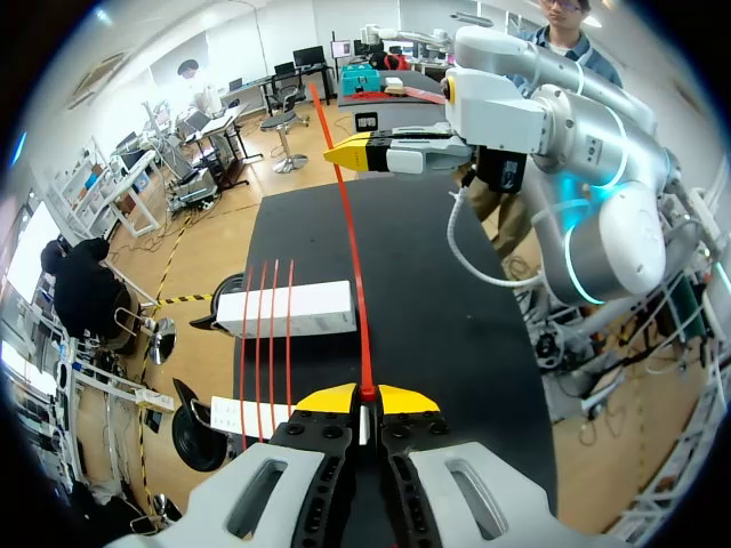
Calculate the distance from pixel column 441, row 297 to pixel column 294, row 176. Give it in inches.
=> Approximately 85.8 inches.
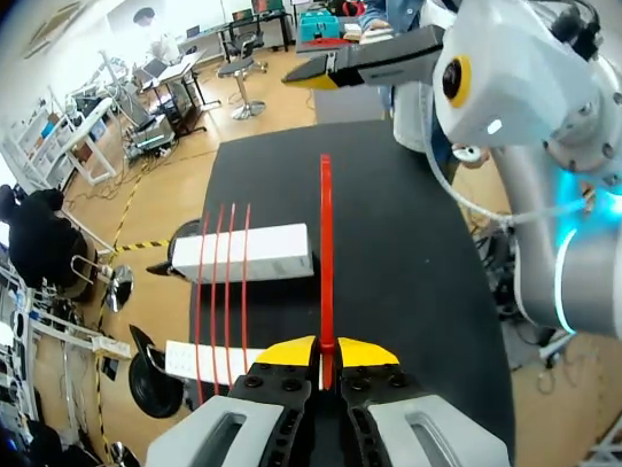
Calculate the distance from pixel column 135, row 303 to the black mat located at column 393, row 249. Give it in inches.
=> Approximately 67.6 inches.
